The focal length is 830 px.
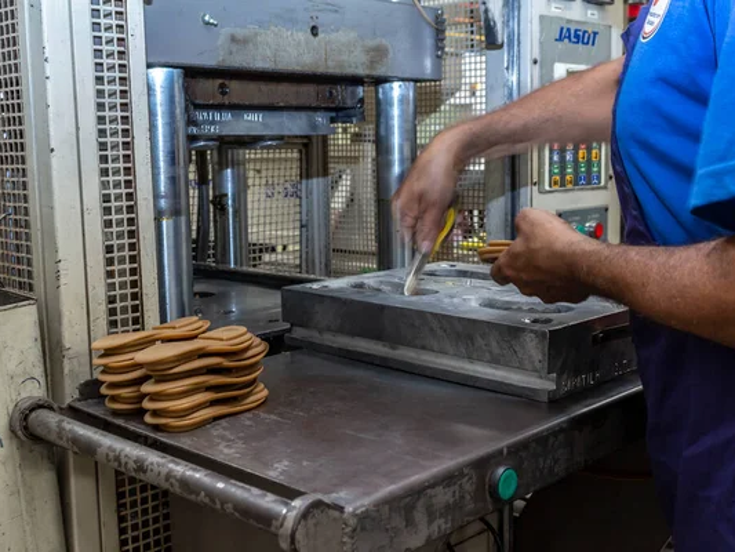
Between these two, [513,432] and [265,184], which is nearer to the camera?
[513,432]

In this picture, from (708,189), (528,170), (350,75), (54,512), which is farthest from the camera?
(528,170)

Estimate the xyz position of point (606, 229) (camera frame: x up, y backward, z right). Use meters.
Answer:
(0.12, -2.18, 0.63)

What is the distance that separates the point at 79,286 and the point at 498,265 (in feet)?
1.90

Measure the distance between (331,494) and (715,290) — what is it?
0.41m

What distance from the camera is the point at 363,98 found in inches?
68.0

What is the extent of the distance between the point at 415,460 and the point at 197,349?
1.04 ft

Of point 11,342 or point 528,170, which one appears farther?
point 528,170

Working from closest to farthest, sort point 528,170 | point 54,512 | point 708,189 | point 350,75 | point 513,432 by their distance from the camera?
point 708,189
point 513,432
point 54,512
point 350,75
point 528,170

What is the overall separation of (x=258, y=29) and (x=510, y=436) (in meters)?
0.83

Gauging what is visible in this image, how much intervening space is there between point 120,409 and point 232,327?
0.18 meters

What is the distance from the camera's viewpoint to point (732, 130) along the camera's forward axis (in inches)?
26.7

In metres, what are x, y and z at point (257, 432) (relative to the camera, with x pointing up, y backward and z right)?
(-0.19, -1.02, -0.14)

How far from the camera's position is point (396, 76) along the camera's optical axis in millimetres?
1672

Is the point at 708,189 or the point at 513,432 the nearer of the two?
the point at 708,189

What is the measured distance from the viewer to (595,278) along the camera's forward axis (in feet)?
2.83

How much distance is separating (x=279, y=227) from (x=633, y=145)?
1487mm

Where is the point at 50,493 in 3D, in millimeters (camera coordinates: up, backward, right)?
(-303, -1172, -442)

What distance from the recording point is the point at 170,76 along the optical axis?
51.3 inches

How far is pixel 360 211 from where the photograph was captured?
2216 mm

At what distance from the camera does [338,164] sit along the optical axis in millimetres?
2203

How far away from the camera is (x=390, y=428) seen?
3.37ft

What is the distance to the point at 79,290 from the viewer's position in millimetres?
1170
